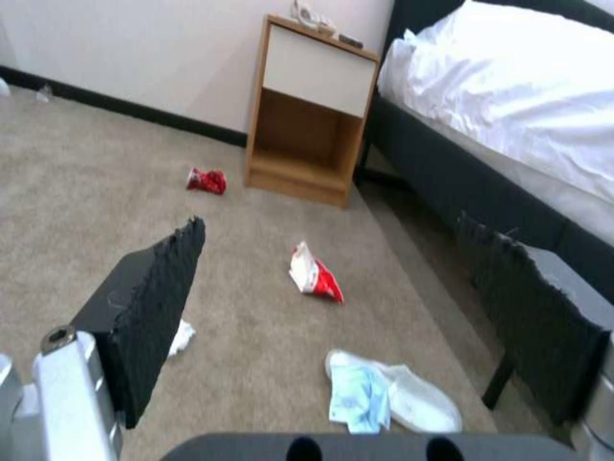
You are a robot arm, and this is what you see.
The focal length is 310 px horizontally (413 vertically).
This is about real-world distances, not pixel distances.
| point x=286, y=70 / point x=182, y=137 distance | 22 inches |
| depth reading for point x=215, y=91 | 53 inches |
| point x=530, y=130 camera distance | 24 inches |
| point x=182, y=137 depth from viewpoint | 52 inches |
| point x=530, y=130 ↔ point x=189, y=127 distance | 49 inches |
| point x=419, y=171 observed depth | 40 inches |
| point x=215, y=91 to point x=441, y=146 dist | 37 inches |
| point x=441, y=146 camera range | 35 inches |
